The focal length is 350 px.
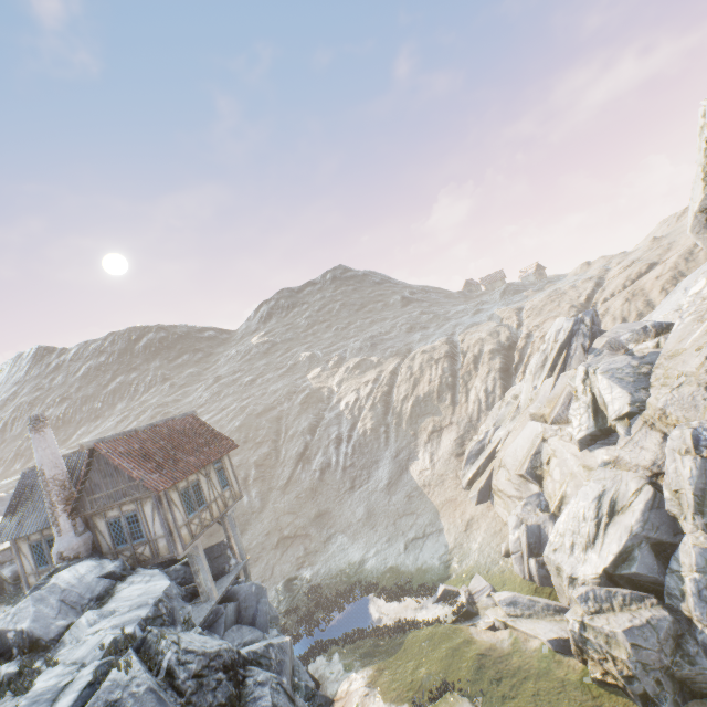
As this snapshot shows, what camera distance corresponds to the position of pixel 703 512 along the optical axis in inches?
522

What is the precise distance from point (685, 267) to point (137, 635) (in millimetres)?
47323

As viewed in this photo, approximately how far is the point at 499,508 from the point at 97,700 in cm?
2448

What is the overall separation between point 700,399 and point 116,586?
25764mm

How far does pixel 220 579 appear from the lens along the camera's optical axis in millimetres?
18938

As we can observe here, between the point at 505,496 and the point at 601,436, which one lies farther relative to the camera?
the point at 505,496

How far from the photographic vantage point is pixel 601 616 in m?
13.2

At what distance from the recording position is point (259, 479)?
4291 cm

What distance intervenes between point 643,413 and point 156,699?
875 inches

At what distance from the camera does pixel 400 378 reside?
51.4 m

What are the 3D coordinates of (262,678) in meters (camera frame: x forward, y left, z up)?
(11.27, 2.91, -10.38)

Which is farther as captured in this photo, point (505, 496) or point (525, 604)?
point (505, 496)

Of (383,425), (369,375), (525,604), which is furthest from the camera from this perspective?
(369,375)

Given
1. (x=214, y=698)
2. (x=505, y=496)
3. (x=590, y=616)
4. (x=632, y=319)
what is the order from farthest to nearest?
(x=632, y=319) > (x=505, y=496) > (x=590, y=616) > (x=214, y=698)

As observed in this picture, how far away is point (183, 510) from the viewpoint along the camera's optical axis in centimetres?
1675

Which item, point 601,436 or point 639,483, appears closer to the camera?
point 639,483

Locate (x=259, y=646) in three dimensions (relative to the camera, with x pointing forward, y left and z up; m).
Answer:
(13.74, 3.67, -11.40)

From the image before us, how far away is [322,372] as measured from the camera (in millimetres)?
69125

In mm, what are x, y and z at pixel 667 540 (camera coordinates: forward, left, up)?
(14305, -12718, -7577)

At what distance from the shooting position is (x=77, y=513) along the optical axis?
16.1m

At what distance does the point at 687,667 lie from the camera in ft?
37.5

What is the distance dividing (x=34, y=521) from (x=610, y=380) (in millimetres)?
30977

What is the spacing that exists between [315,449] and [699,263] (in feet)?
144
